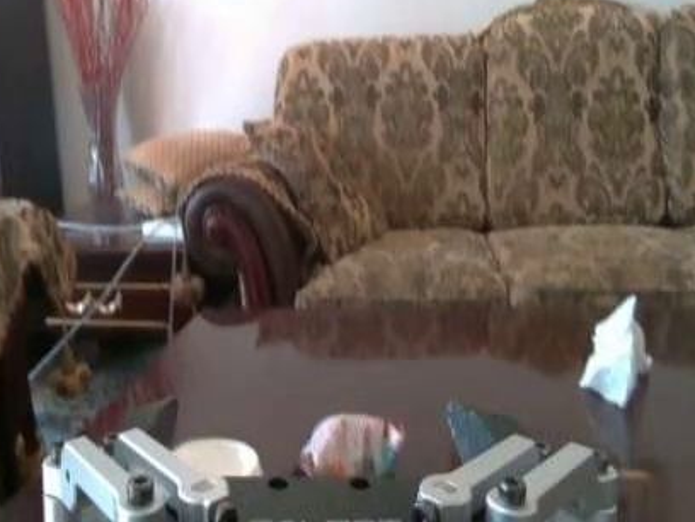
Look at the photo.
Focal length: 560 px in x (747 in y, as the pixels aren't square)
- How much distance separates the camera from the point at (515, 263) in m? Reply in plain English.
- As far as I can tell, the point at (515, 263) is 1.46 metres from the camera.
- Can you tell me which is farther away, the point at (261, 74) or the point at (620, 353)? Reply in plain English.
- Comparing the point at (261, 74) with the point at (620, 353), the object at greater depth is the point at (261, 74).
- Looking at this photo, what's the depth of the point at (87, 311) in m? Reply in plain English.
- The point at (87, 311) has a depth from the camera of 1.63 metres.
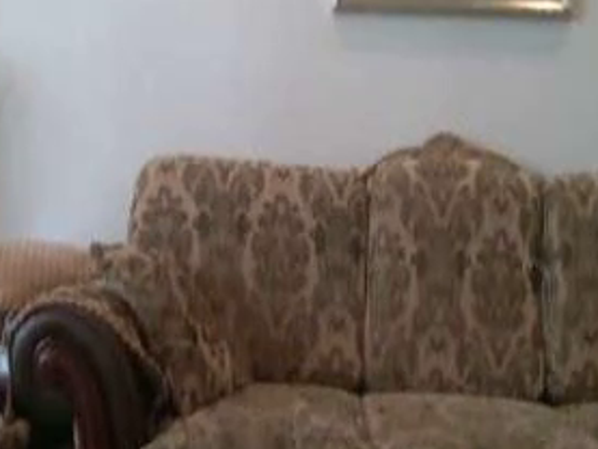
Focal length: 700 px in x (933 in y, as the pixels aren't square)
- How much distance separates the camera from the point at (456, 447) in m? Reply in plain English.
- As far as I can tell, the point at (456, 447) is 1.51 metres from the camera.
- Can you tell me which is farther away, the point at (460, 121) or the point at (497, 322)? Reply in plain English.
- Comparing the point at (460, 121) with the point at (497, 322), the object at greater depth is the point at (460, 121).
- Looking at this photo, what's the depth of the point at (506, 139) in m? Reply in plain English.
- The point at (506, 139) has a depth from the camera of 2.43 metres.
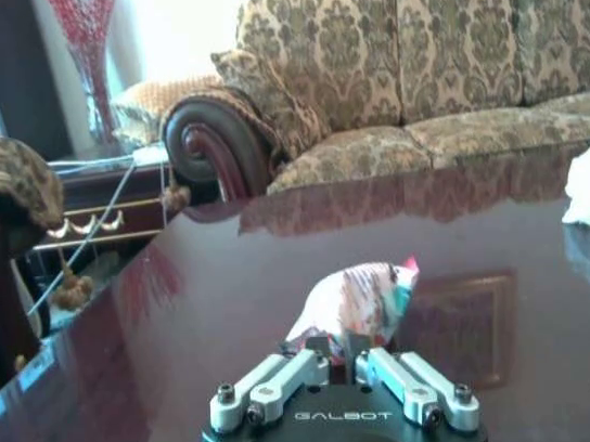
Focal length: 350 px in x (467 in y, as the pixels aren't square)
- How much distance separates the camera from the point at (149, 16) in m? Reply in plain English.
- As far as I can tell, the point at (149, 16) is 1.94 metres from the camera.
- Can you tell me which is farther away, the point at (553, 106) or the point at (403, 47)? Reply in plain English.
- Comparing the point at (553, 106) with the point at (403, 47), the object at greater depth is the point at (403, 47).
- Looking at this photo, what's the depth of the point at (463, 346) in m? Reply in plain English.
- The point at (463, 346) has a depth from the camera of 0.26 metres.
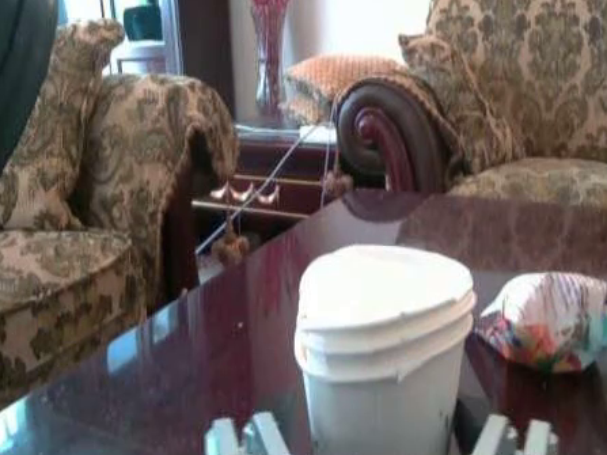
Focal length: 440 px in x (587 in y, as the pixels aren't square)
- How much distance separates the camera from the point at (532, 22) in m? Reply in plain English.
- As far as I can tell, the point at (532, 22) is 1.54 metres from the camera.
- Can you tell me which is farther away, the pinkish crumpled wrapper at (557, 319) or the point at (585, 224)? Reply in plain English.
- Comparing the pinkish crumpled wrapper at (557, 319) with the point at (585, 224), the object at greater depth is the point at (585, 224).
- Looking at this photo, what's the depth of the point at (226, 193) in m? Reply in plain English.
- The point at (226, 193) has a depth from the camera of 1.63 metres.
